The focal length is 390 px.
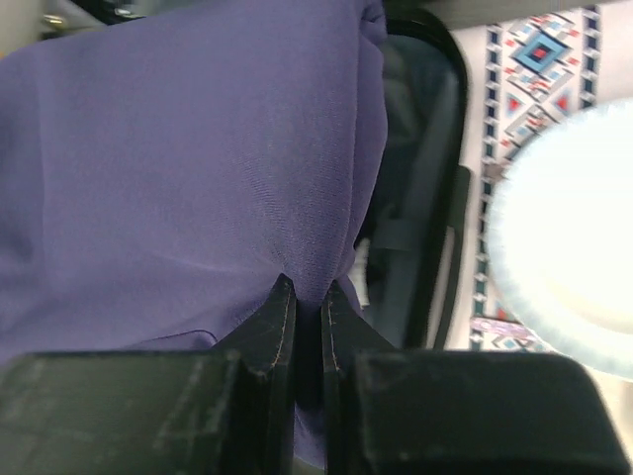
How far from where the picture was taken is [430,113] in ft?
1.013

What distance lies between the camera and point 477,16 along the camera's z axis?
0.377 m

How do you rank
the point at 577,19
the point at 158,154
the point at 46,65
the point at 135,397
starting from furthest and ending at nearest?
1. the point at 577,19
2. the point at 46,65
3. the point at 158,154
4. the point at 135,397

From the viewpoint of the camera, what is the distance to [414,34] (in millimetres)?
294

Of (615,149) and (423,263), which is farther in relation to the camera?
(615,149)

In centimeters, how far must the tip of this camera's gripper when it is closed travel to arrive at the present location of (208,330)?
4.9

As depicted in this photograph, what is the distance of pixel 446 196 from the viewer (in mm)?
263

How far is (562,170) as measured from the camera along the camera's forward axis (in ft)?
1.053

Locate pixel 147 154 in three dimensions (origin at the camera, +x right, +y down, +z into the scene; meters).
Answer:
(-0.078, -0.038, 0.177)

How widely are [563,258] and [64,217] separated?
35.6 cm

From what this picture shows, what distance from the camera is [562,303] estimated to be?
0.304 m

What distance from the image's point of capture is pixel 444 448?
0.030 meters

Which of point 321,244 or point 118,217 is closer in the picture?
point 321,244

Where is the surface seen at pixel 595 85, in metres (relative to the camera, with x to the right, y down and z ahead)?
(0.244, -0.133, 0.337)

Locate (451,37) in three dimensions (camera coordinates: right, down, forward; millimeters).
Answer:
(94, -141, 270)

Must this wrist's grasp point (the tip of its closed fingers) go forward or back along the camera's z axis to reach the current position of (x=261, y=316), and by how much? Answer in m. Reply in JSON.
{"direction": "back", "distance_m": 0.048}

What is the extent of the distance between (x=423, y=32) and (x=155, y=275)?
0.255 metres

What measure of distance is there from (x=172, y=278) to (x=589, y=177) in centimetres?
33.3

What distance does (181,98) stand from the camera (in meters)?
0.171

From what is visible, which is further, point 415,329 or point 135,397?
point 415,329

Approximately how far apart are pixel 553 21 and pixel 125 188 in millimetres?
396

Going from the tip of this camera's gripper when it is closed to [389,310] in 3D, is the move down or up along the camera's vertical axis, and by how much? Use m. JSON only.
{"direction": "down", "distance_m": 0.037}

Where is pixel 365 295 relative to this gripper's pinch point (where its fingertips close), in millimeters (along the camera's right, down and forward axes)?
(44, 32, 187)

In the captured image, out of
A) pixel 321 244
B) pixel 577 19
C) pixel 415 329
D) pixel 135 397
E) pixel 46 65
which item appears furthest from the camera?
pixel 577 19

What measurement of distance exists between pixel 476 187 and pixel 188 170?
0.930 feet

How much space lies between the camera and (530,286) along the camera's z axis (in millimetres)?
310

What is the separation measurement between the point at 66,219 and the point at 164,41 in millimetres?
103
